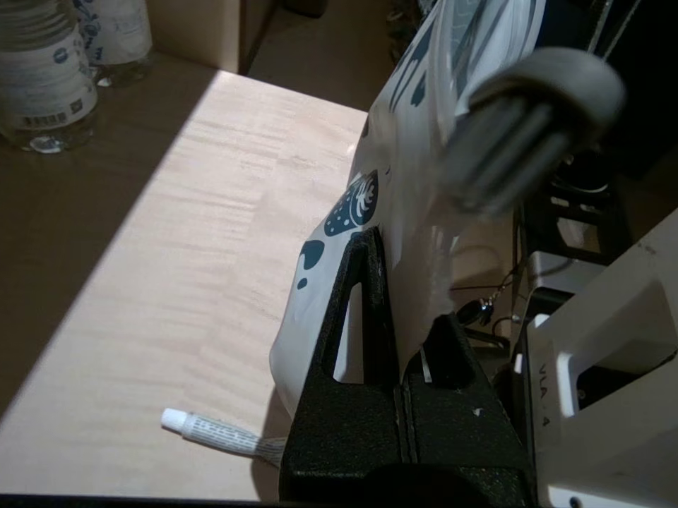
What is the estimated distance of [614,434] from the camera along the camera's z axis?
32.6 cm

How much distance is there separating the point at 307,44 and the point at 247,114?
1544 millimetres

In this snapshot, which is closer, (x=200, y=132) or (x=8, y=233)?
(x=8, y=233)

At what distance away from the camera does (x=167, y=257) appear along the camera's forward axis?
0.957 ft

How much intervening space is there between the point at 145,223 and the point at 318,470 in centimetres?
27.1

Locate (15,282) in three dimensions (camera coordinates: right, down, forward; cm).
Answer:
(-18.5, 1.6, 26.3)

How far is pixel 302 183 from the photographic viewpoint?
0.351 metres

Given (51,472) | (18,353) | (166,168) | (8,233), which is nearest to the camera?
(51,472)

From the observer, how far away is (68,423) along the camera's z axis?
22.6 centimetres

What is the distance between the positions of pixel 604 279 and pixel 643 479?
152mm

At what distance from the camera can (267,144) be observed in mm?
367

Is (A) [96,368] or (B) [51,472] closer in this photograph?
(B) [51,472]

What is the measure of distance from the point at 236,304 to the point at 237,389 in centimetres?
5.4

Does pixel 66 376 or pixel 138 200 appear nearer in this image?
pixel 66 376

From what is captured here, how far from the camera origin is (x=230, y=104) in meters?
0.386

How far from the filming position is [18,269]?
0.878ft

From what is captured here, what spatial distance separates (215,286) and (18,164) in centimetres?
16.3

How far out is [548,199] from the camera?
59.9cm

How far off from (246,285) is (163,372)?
0.071 metres

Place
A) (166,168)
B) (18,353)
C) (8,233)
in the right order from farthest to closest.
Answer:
(166,168) > (8,233) > (18,353)

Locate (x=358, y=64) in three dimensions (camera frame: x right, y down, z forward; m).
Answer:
(0.077, -0.728, 1.774)

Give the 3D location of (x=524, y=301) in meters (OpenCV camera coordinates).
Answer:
(0.211, 0.054, 0.517)

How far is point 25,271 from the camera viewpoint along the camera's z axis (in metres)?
0.268
